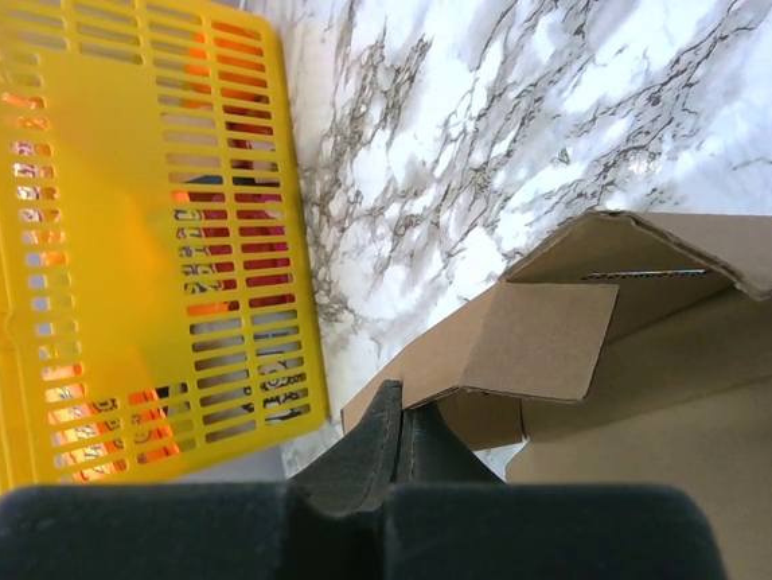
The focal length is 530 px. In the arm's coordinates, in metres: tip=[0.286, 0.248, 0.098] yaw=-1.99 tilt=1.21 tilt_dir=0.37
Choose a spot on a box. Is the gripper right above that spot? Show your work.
Box: at (616, 350)
Going straight down, the gripper lands at: (615, 361)
Offset right in the image: about 0.001 m
Offset up in the image: about 0.005 m
Image right, in the arm's axes = (cos(yaw), sin(yaw)) = (cos(-1.99), sin(-1.99)) = (-0.407, -0.913)
Image up, in the arm's axes = (-sin(yaw), cos(yaw)) = (0.913, -0.407)
Move = offset right * image right + offset up * image up = 0.001 * (-0.407, -0.913) + 0.005 * (0.913, -0.407) = (0.004, -0.003) m
Goal = tip + move = (0.286, 0.248) + (0.004, -0.003) = (0.290, 0.245) m
Distance to move = sqrt(0.004^2 + (-0.003)^2) = 0.005 m
Lined up (within 0.02 m)? 0.005 < 0.02, so yes
